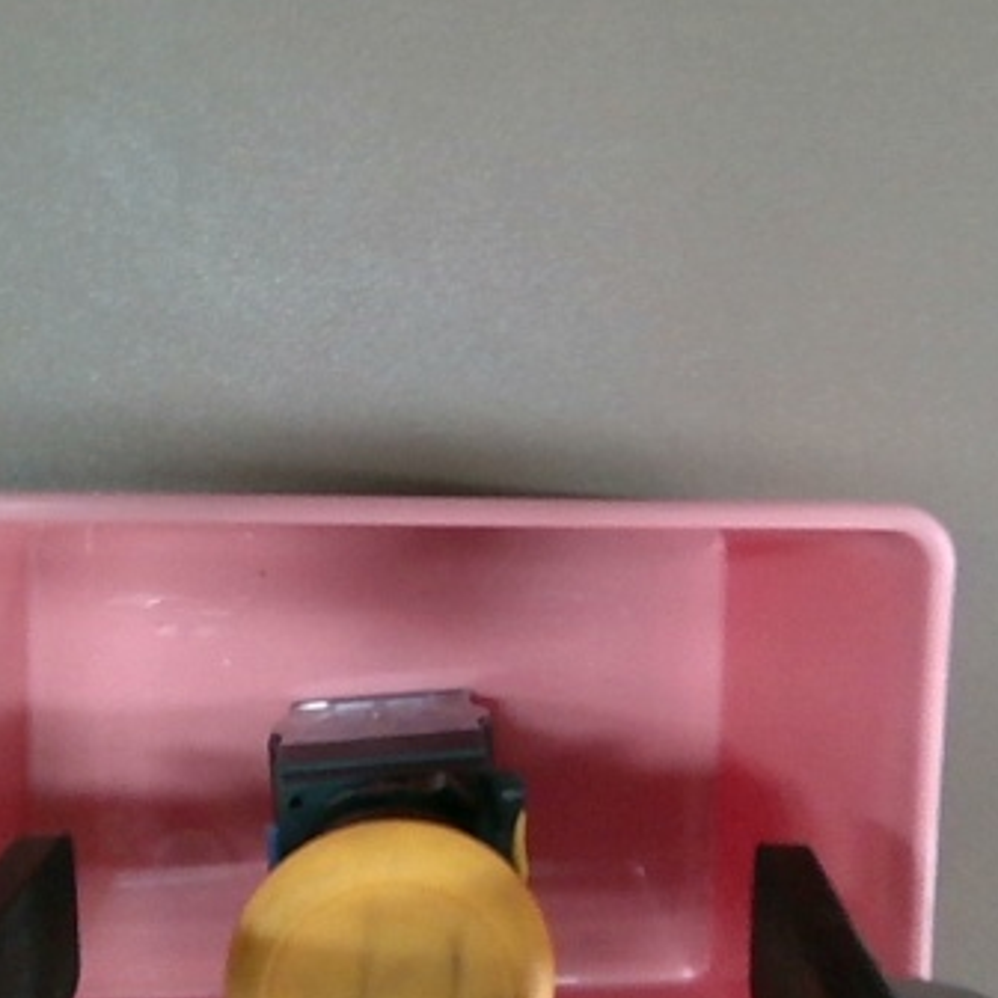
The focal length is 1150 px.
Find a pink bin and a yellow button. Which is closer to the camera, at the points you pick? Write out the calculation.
Pink bin: at (708, 678), depth ≈ 21.7 cm
Yellow button: at (390, 954), depth ≈ 13.1 cm
Compare the depths: 13.1 < 21.7
Closer: yellow button
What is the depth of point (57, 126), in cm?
19.9
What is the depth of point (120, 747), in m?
0.20
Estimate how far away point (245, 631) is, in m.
0.21
